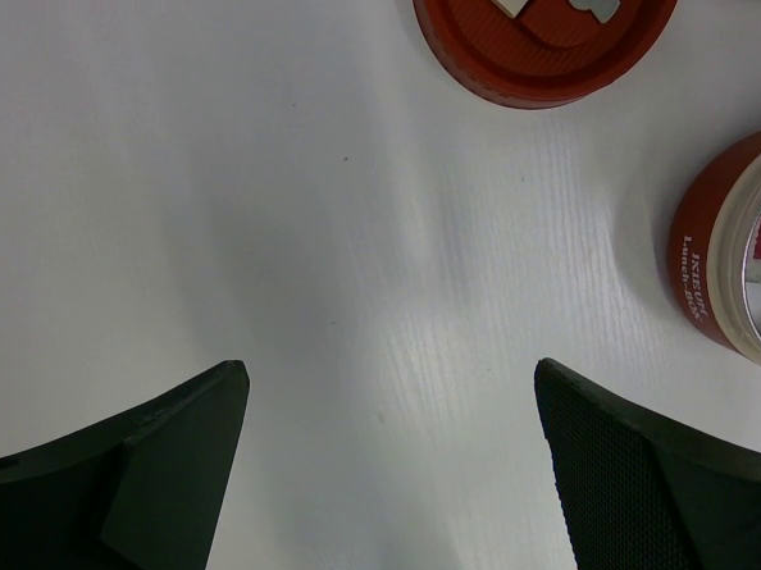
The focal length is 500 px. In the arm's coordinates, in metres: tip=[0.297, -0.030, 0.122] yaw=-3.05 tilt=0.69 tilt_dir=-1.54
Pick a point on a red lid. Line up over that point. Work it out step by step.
Red lid: at (548, 57)
Spot straight below the gripper: (379, 307)
Error right in the image ≈ 0.076 m
Error up in the image ≈ 0.115 m
Image right, in the arm's axes = (cos(yaw), sin(yaw)) = (cos(-3.05), sin(-3.05)) = (-0.996, -0.091)
Image up, in the arm's axes = (-sin(yaw), cos(yaw)) = (0.091, -0.996)
Move = error right × image right + error up × image up = 0.076 × (-0.996, -0.091) + 0.115 × (0.091, -0.996) = (-0.065, -0.121) m
Goal = tip + move = (0.297, -0.030) + (-0.065, -0.121) = (0.232, -0.151) m
Length of the move = √((-0.065)² + (-0.121)²) = 0.137 m
Already lined up (within 0.02 m)? 0.137 ≥ 0.02, so no
